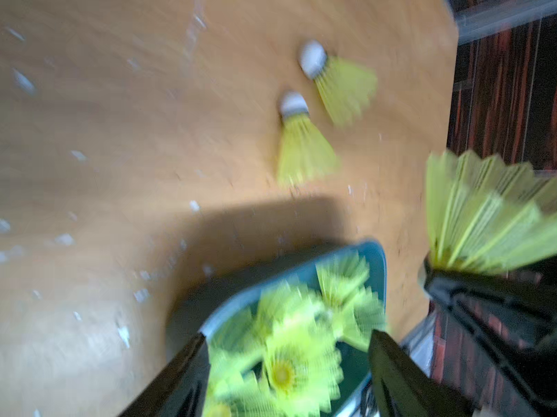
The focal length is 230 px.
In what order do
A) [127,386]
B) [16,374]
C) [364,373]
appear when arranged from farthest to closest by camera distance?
[364,373]
[127,386]
[16,374]

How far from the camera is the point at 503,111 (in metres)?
0.55

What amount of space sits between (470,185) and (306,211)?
0.570 ft

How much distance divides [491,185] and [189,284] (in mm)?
214

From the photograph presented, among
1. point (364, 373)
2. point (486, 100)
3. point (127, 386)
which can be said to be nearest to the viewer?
point (127, 386)

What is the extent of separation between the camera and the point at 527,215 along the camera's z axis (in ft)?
0.36

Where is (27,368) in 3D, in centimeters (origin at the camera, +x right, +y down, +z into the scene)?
(-14.7, 8.7, 13.9)

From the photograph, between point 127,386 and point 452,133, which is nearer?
point 127,386

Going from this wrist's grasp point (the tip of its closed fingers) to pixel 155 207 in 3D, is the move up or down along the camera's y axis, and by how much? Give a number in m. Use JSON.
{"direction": "up", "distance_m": 0.052}

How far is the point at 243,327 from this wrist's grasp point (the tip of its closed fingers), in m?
0.12

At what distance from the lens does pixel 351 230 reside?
1.159ft

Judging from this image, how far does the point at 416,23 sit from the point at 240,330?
0.56m

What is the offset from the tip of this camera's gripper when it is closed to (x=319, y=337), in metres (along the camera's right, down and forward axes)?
(0.036, 0.062, 0.121)

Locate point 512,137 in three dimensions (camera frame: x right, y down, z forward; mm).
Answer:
(552, -156, 539)

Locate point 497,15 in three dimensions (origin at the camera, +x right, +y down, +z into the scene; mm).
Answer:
(519, -429, 544)

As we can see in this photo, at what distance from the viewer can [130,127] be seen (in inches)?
6.31

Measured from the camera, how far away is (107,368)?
0.16 m

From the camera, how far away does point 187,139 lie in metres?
0.18

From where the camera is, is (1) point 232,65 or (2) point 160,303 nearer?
(2) point 160,303

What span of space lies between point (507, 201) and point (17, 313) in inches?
10.64

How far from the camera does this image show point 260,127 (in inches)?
8.99

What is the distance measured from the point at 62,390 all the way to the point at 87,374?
0.041ft

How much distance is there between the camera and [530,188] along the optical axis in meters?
0.12

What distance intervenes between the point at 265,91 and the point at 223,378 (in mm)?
229

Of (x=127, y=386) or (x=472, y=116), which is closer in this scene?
(x=127, y=386)

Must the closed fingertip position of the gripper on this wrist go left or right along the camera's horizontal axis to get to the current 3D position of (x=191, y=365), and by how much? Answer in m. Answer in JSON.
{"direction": "left", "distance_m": 0.033}

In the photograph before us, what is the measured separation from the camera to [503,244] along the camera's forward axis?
0.12 metres
